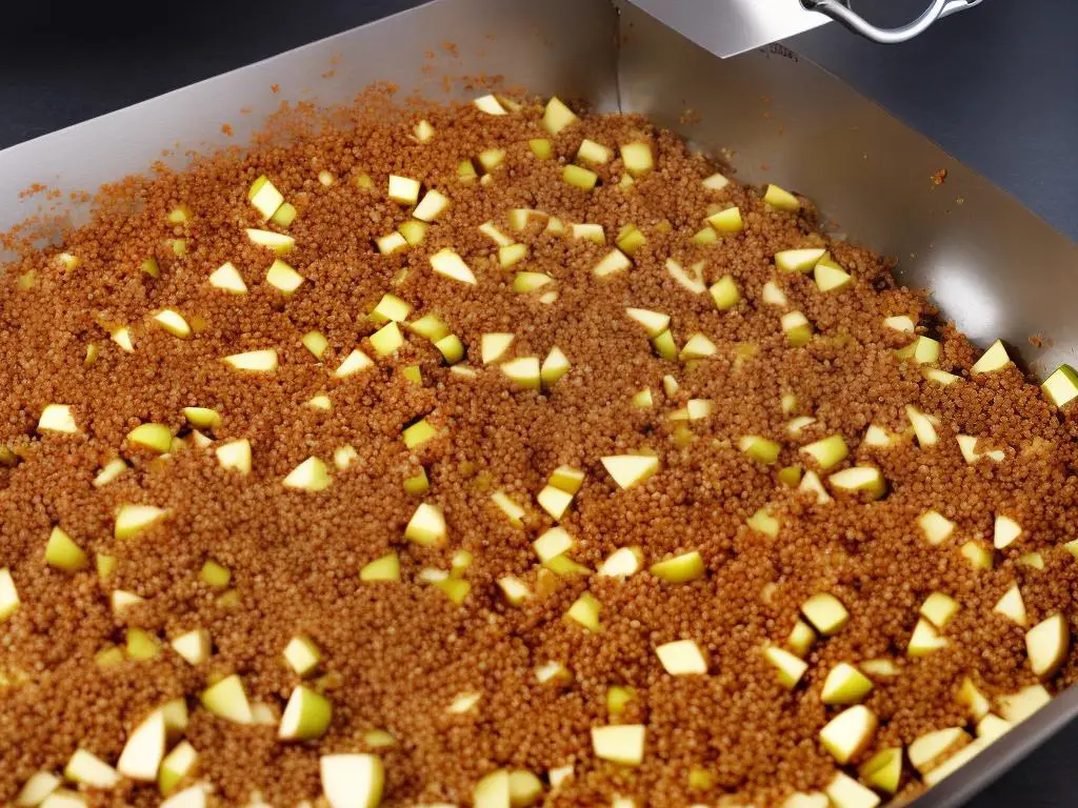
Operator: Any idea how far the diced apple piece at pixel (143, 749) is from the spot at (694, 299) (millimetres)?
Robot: About 238 millimetres
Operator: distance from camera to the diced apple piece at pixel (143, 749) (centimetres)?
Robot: About 46.8 centimetres
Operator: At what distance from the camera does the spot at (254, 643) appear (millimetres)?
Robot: About 493 millimetres
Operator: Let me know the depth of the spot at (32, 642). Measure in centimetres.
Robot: About 49.1 centimetres
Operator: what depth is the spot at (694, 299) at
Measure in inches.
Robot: About 23.3 inches
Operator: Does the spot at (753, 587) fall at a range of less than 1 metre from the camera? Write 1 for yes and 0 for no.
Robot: 1
